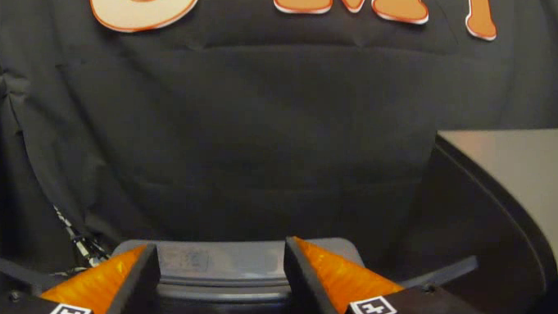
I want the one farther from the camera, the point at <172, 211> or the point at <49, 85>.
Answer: The point at <172, 211>
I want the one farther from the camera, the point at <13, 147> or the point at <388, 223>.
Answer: The point at <388, 223>
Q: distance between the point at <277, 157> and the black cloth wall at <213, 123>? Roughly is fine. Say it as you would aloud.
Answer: One hundred seventy-five millimetres
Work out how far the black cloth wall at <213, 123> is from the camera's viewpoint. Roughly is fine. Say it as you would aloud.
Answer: Five hundred sixty-six millimetres
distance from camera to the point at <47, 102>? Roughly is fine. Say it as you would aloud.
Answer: Four hundred sixty-five millimetres
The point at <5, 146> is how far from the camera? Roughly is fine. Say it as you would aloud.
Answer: Three hundred ninety-one millimetres
